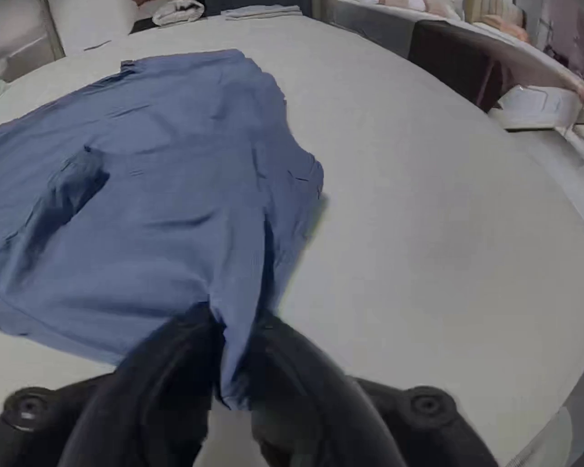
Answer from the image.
point (72, 21) camera depth: 1214 mm
point (276, 172) distance to camera: 192 mm
point-to-point distance point (30, 92)–point (276, 172): 836 mm
point (323, 269)-point (30, 92) closer to camera: point (323, 269)
point (396, 131) vs point (345, 2) farther: point (345, 2)
point (68, 327) camera depth: 107 mm
3D dist point (396, 131) to point (323, 269): 174 mm
